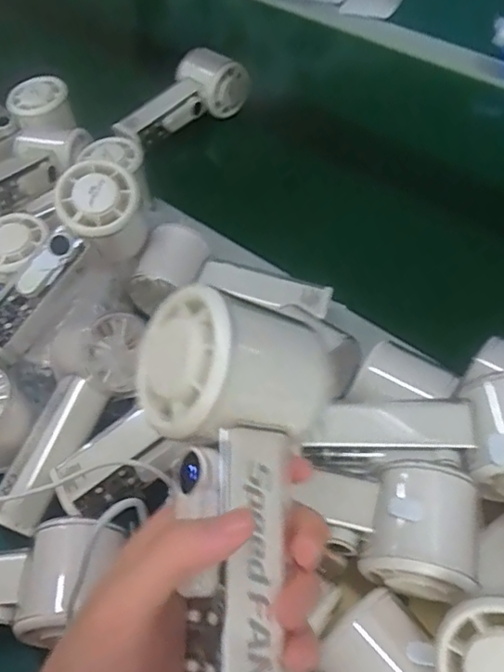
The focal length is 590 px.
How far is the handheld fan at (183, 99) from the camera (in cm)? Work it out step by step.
Opposite edges: (144, 147), (234, 60)
Real size ≈ 13.4 cm
Size in the image = √((234 - 144)² + (147 - 60)²) = 125 px
Depth = focal length × real size / size in the image = 590 × 13.4 / 125 = 63.2 cm
